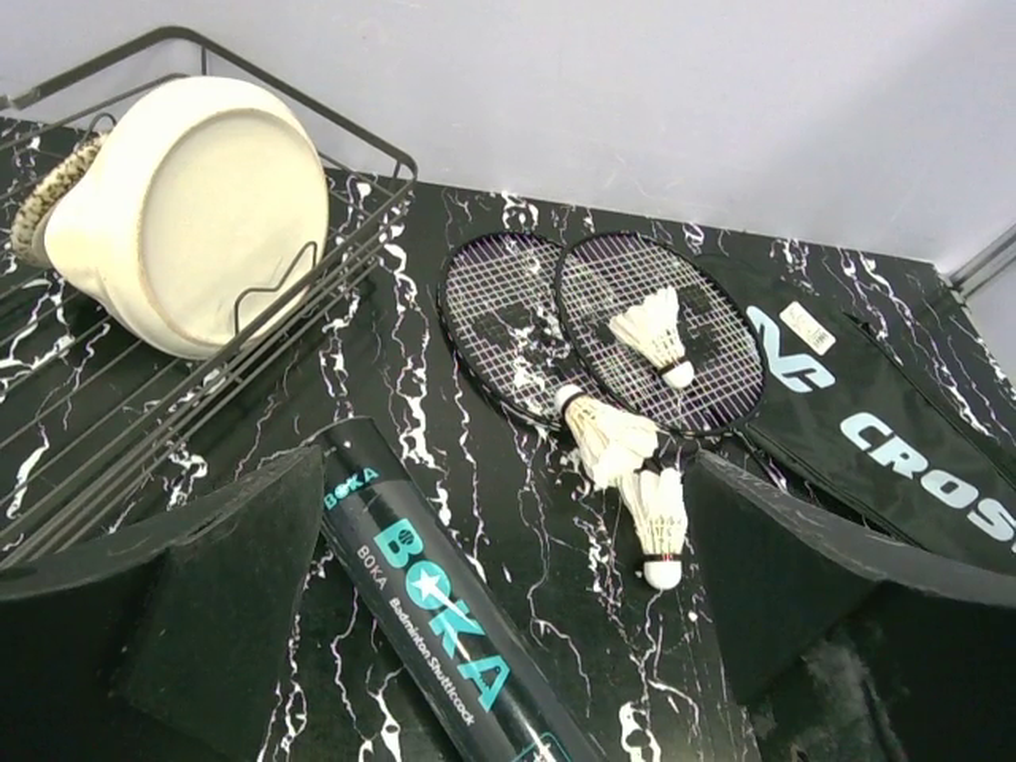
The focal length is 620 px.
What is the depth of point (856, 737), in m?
0.077
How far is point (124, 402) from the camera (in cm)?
42.9
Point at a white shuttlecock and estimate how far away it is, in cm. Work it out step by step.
Pixel: (646, 326)
Opposite edges: (639, 303), (686, 386)
Apparent size = sqrt((686 - 639)^2 + (386 - 303)^2) = 95 px
True size: about 8.3 cm
Depth = focal length * true size / apparent size = 620 * 8.3 / 95 = 54.2 cm
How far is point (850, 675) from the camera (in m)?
0.078
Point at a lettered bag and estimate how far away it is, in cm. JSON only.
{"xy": [869, 432], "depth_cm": 60.2}
